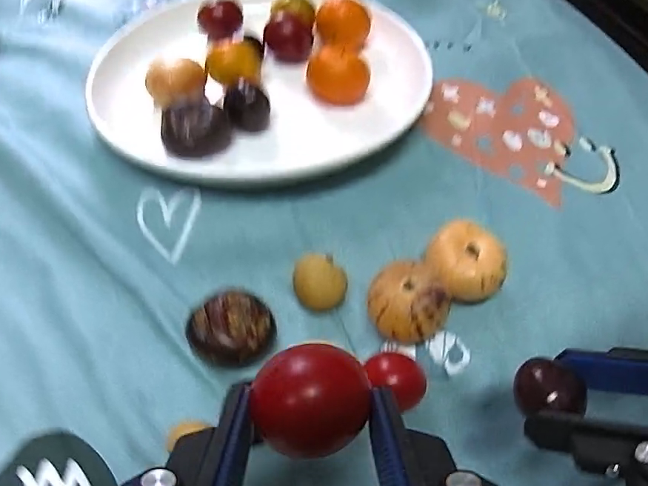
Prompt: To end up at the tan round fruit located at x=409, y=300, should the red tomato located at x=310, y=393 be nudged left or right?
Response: right

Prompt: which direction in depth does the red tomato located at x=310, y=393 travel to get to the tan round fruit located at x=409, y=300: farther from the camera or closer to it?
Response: farther

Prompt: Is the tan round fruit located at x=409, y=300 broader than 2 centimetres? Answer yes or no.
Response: yes

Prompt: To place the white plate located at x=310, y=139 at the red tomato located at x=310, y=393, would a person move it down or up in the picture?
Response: down

